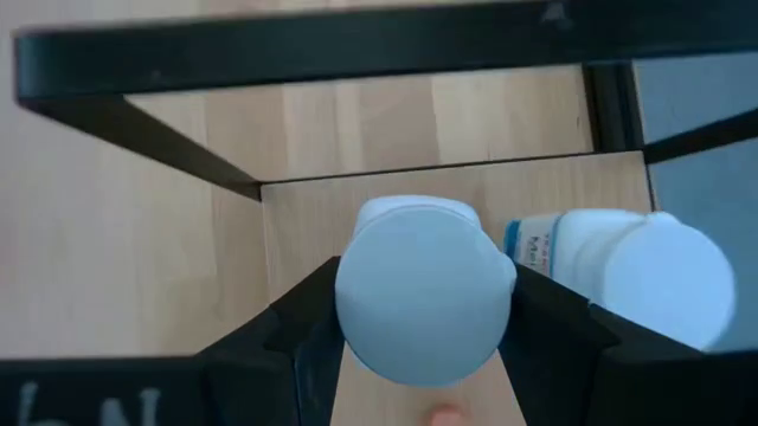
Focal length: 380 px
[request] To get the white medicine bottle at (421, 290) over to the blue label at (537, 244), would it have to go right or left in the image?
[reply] right
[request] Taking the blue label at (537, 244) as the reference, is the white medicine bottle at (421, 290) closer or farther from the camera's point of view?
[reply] closer
